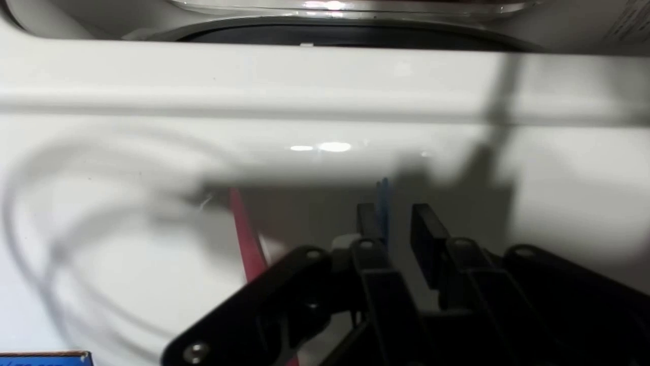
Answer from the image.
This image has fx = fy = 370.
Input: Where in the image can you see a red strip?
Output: (246, 234)
